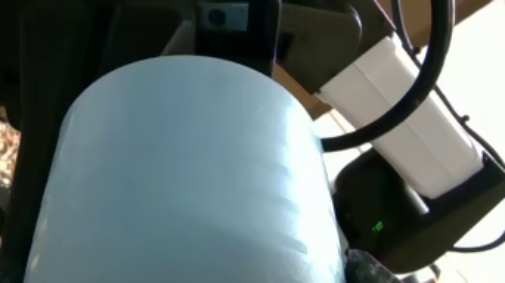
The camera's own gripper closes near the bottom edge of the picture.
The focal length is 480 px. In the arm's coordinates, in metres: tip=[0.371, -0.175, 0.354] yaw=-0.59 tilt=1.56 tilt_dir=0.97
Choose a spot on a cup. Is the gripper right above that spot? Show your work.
Cup: at (185, 232)
Spot straight below the gripper: (180, 281)
Error right in the image ≈ -0.015 m
Error up in the image ≈ -0.010 m, after correcting for the viewing angle (in raw pixels, the point is above the landing spot)
Image right, in the arm's axes = (cos(yaw), sin(yaw)) = (cos(-0.59), sin(-0.59)) = (0.831, -0.556)
Image up, in the arm's axes = (-sin(yaw), cos(yaw)) = (0.556, 0.831)
Move = error right · image right + error up · image up = -0.015 · (0.831, -0.556) + (-0.010) · (0.556, 0.831) = (-0.018, 0.000) m
Goal = tip + move = (0.371, -0.175) + (-0.018, 0.000) = (0.353, -0.175) m
Length of the move = √((-0.018)² + 0.000²) = 0.018 m
Lined up (within 0.02 m)? 0.018 < 0.02, so yes
